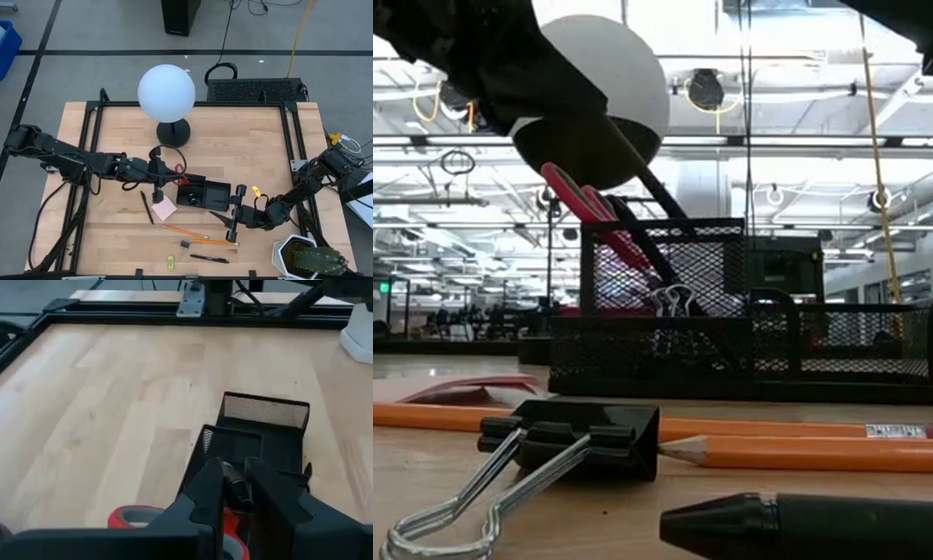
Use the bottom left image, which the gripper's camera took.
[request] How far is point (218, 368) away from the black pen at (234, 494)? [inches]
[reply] 15.1 inches
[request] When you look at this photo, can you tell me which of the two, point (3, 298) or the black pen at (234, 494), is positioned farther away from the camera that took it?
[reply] point (3, 298)
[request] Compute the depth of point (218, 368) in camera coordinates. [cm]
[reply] 45.0 centimeters
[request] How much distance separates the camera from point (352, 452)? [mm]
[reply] 314 millimeters
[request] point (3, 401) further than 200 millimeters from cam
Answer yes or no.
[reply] yes
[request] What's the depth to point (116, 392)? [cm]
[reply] 42.5 centimeters
